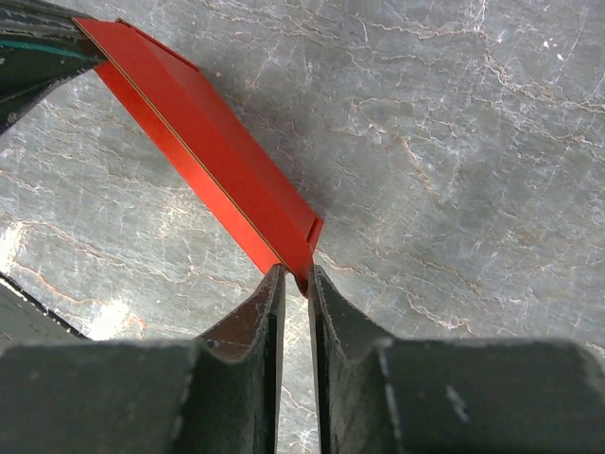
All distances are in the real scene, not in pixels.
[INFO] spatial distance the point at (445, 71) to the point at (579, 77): 3 inches
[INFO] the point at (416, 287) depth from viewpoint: 10 inches
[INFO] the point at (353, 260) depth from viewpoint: 10 inches
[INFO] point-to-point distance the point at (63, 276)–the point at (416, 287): 10 inches
